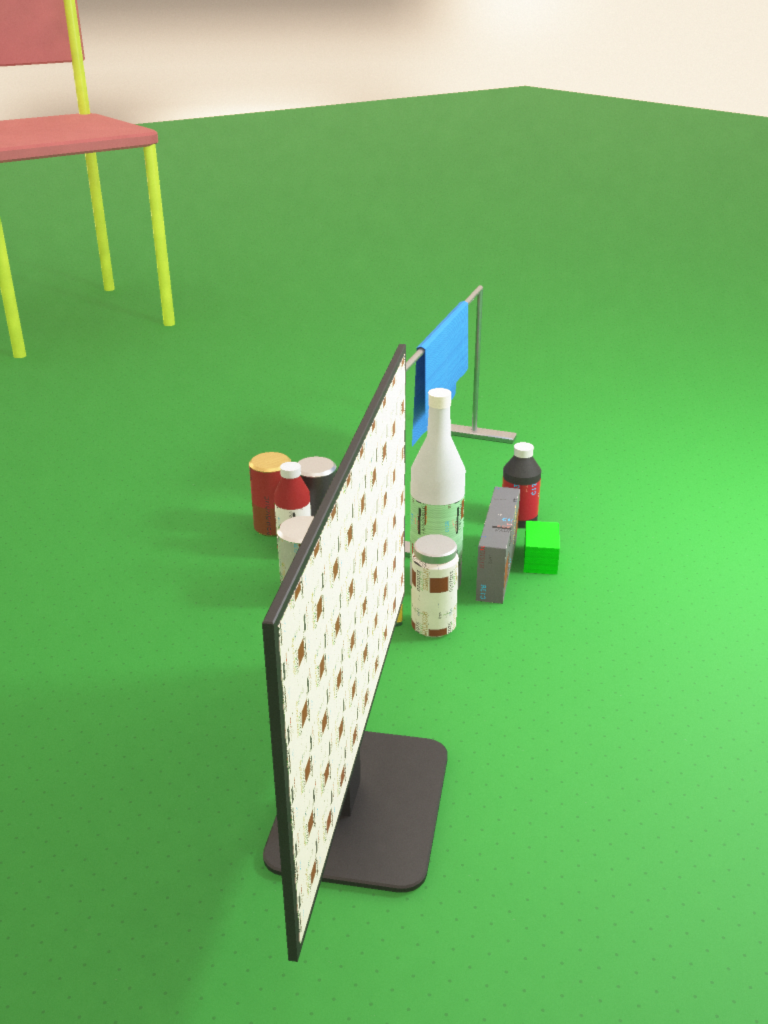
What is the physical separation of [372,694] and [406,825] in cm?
14.1

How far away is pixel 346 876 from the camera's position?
1.00 m

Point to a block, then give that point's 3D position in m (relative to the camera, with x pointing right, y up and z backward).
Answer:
[541, 547], at (0.233, -0.052, -1.486)

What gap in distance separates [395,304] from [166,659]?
1568mm

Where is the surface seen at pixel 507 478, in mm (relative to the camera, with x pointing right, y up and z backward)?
(196, 53, -1598)

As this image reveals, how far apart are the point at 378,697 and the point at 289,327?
1.45 meters

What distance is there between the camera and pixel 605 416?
79.49 inches

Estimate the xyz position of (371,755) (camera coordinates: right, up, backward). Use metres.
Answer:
(-0.014, -0.280, -1.154)

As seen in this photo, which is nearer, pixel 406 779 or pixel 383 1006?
pixel 383 1006

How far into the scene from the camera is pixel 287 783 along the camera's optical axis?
2.398ft

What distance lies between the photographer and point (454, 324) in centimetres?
164.6

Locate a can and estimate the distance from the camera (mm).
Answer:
(265, 490), 1565 mm

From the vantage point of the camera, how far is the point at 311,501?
155.4cm

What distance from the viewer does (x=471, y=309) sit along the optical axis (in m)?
2.63

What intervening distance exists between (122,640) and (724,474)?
3.544 feet

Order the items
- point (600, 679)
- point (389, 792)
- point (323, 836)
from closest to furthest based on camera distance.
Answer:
point (323, 836) → point (389, 792) → point (600, 679)

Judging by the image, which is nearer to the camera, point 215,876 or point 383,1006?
point 383,1006

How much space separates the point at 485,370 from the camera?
224.5cm

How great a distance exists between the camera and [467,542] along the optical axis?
1590 mm
